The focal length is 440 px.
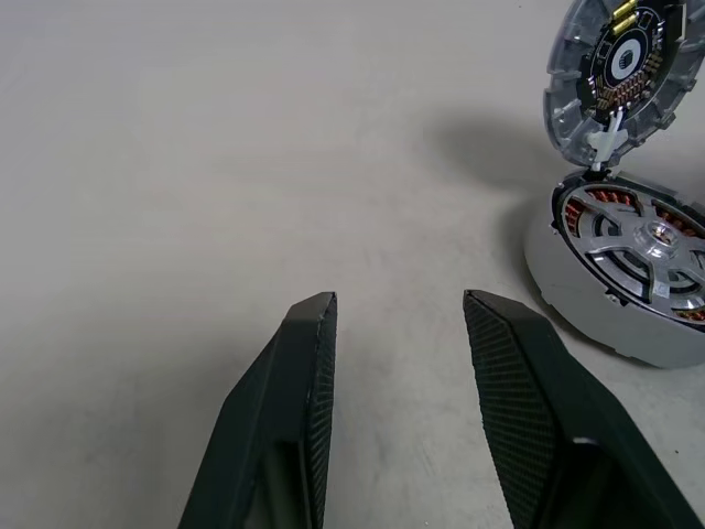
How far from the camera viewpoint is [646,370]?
0.146 m

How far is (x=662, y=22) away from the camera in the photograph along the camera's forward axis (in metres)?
0.157

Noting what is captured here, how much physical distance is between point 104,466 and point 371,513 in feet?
0.214

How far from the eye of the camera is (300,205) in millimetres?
175

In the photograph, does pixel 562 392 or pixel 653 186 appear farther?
pixel 653 186

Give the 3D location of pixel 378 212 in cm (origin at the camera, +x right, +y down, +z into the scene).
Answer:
(1.1, -2.2, 17.9)

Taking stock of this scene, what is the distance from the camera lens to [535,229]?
0.160m

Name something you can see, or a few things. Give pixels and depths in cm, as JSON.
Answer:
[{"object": "spoked rotor", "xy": [644, 240], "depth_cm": 15.2}]

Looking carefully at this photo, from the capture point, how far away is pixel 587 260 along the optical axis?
0.142 meters

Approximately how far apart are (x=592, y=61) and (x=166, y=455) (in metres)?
0.182

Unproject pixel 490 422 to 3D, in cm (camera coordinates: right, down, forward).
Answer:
(3.0, 3.4, 9.2)

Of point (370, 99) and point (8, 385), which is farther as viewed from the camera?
point (370, 99)

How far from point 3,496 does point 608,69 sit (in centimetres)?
21.9

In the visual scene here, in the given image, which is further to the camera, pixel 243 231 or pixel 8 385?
pixel 243 231

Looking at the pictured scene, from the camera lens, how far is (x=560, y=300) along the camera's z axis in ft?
0.480

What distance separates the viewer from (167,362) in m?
0.122

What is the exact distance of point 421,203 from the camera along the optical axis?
18.6 cm

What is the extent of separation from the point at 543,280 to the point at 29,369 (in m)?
0.160
